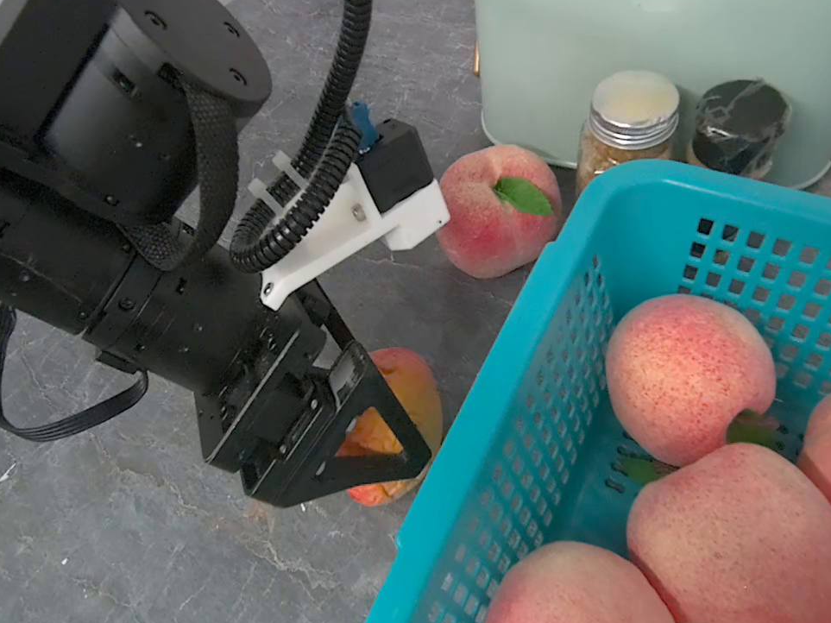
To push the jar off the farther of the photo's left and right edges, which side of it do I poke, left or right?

Right

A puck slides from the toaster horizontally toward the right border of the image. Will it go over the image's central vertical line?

No

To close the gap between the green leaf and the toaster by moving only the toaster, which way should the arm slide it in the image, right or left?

Left

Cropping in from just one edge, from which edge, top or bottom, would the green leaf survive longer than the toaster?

Top

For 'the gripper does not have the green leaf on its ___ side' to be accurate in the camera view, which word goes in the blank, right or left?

Left

